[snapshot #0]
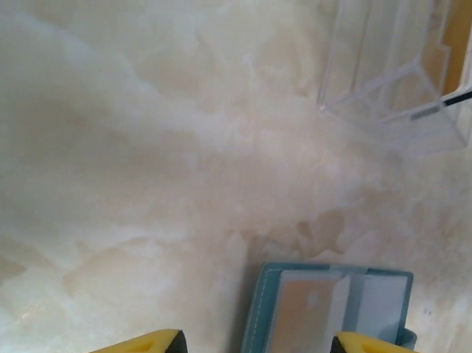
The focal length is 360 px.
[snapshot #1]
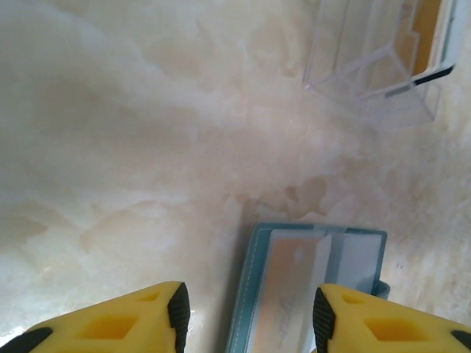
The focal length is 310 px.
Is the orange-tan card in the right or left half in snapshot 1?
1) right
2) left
1)

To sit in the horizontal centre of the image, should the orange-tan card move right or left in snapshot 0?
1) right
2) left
2)

